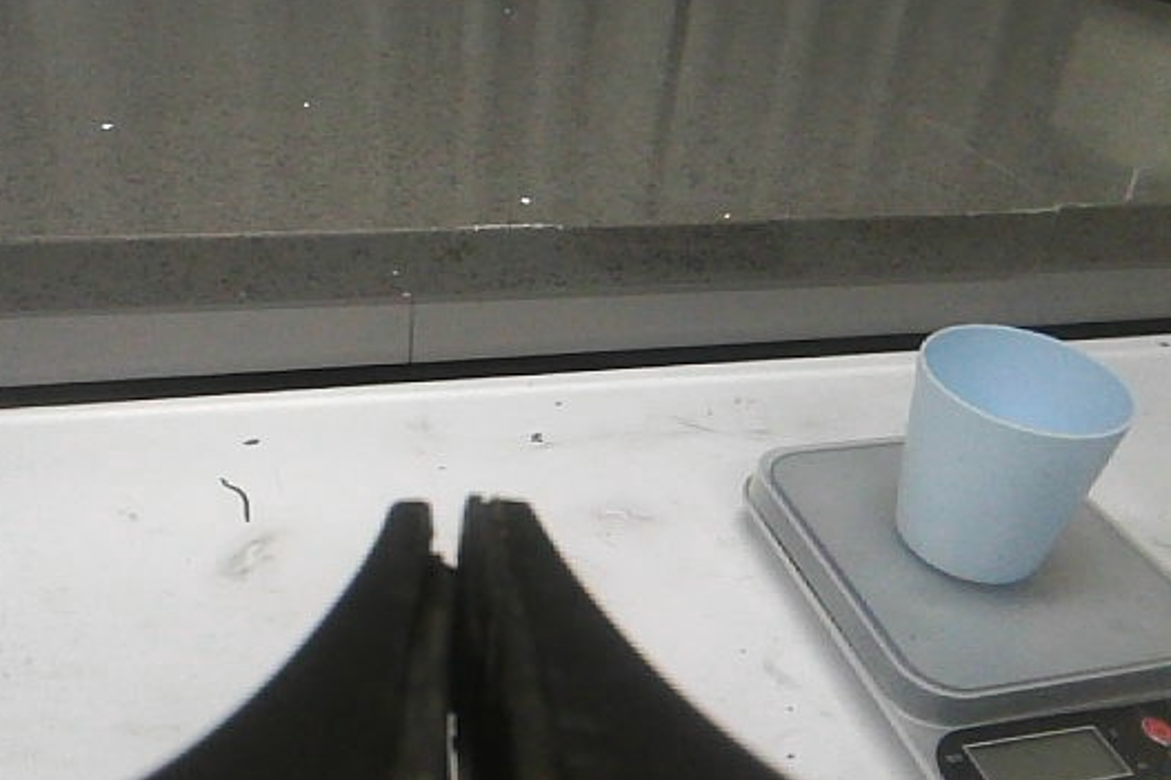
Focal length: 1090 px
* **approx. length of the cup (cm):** 9.9
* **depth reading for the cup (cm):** 39.2
